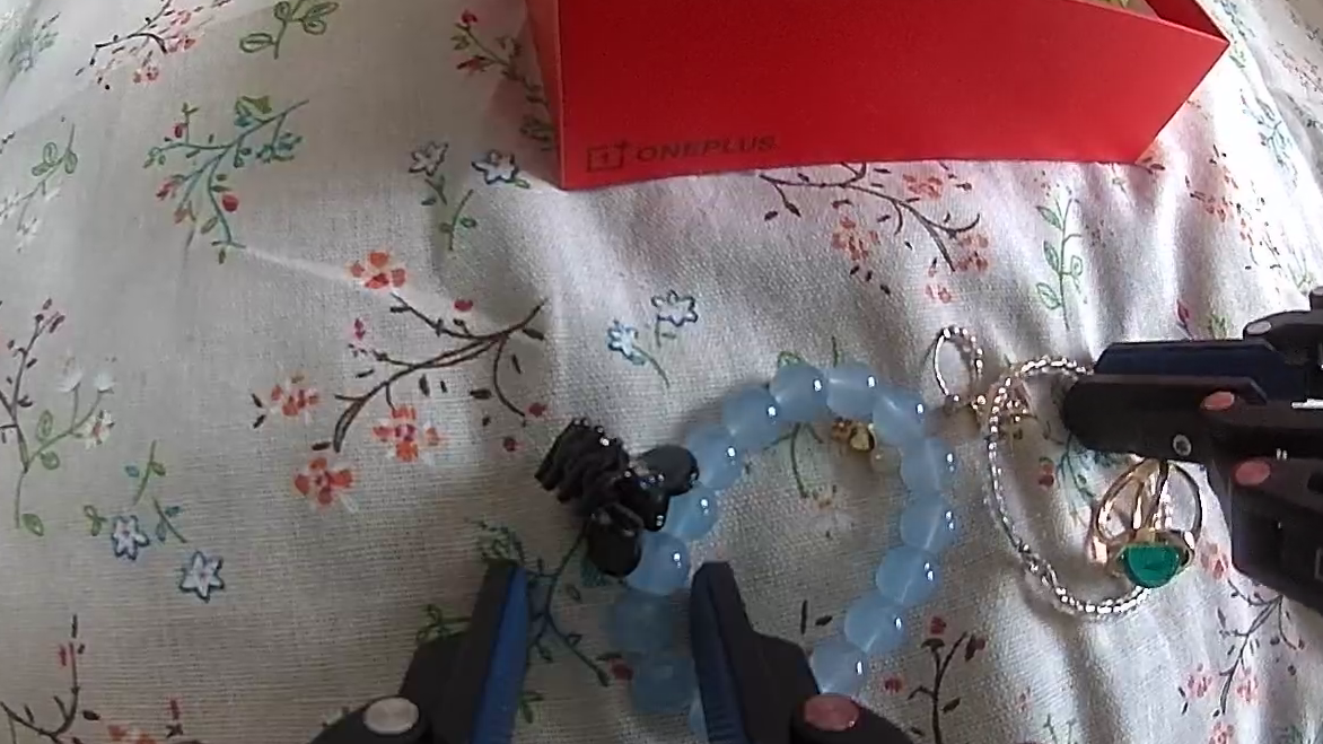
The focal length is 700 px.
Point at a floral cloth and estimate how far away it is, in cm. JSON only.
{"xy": [182, 264], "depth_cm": 13.3}
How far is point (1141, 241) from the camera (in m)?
0.149
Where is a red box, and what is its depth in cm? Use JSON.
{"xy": [860, 75], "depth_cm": 12.2}
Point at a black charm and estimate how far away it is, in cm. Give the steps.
Pixel: (601, 491)
Opposite edges: (549, 446), (664, 525)
Size in pixels = √((664 - 549)² + (525 - 446)²) = 140 px
Physical size ≈ 2.3 cm
Depth = focal length × physical size / size in pixels = 700 × 2.3 / 140 = 11.5 cm
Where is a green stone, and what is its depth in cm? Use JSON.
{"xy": [1147, 549], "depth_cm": 11.3}
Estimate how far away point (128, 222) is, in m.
0.138
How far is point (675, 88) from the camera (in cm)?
12.1
